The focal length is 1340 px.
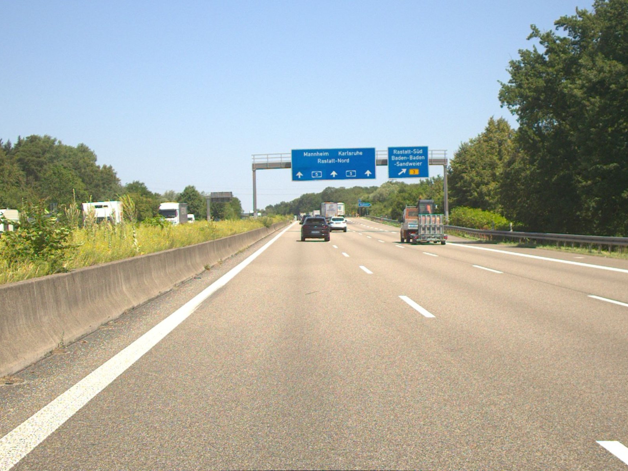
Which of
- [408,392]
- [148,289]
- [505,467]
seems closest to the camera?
[505,467]

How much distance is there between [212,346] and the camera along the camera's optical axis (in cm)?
1619

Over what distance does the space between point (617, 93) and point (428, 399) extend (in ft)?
216

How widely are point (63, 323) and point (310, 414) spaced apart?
20.0 ft

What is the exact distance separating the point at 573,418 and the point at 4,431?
14.1 ft

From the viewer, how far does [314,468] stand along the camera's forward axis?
834cm

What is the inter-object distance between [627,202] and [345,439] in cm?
6669

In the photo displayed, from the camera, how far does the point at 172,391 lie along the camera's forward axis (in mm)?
11994

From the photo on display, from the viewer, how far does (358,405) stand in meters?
11.1

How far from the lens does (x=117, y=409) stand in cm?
1087

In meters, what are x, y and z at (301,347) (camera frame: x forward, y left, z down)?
(16.08, 0.15, 1.34)

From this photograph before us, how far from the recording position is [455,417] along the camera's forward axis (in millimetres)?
10522

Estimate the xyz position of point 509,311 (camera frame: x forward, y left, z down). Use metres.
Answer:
(22.50, -3.26, 1.26)

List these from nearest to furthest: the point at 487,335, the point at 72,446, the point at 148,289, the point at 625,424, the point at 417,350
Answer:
1. the point at 72,446
2. the point at 625,424
3. the point at 417,350
4. the point at 487,335
5. the point at 148,289

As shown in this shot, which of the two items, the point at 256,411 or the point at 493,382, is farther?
the point at 493,382

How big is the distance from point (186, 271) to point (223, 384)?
757 inches

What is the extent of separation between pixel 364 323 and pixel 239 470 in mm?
11791

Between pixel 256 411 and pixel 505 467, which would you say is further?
pixel 256 411

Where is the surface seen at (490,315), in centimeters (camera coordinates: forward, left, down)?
(2149, -282, 128)

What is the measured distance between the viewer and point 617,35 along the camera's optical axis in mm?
73286

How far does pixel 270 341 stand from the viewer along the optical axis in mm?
16983

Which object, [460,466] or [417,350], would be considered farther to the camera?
[417,350]

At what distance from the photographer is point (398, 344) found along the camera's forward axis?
16.7 metres
